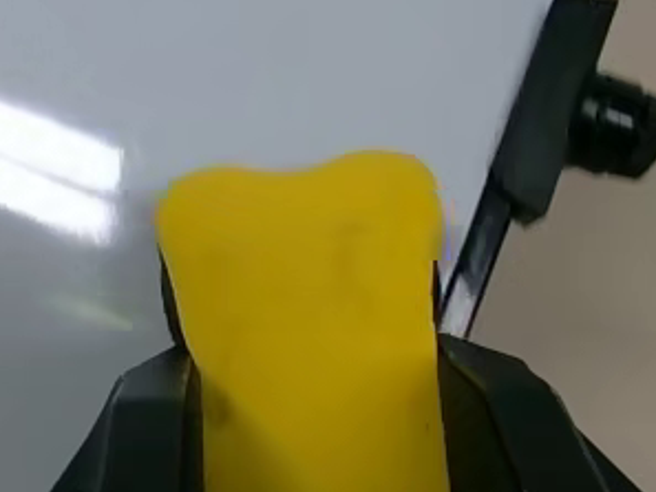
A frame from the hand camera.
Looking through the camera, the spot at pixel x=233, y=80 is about 0.127 metres away.
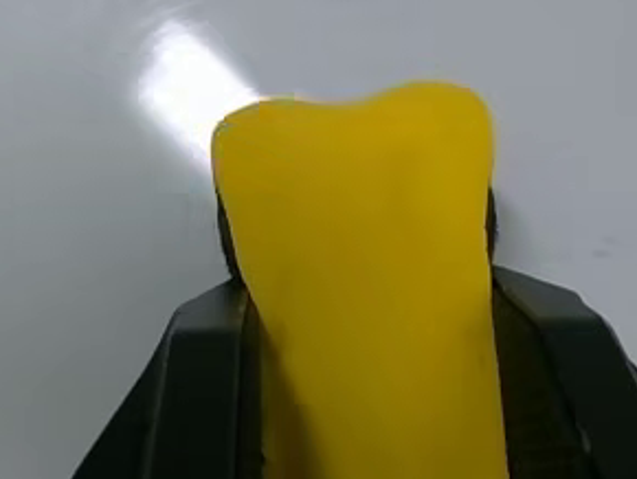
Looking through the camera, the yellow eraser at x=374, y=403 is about 0.088 metres away.
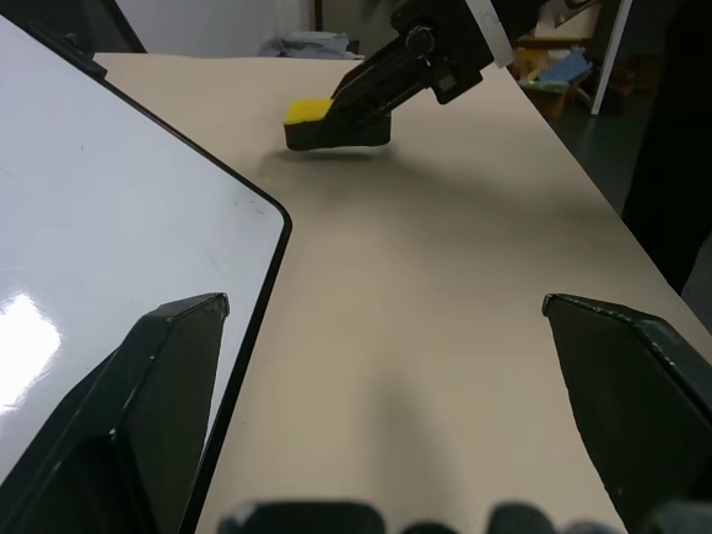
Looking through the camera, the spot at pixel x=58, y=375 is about 0.114 metres away.
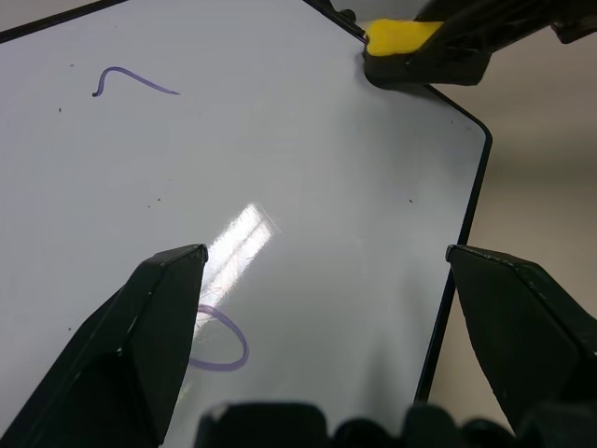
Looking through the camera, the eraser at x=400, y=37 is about 0.193 metres away.
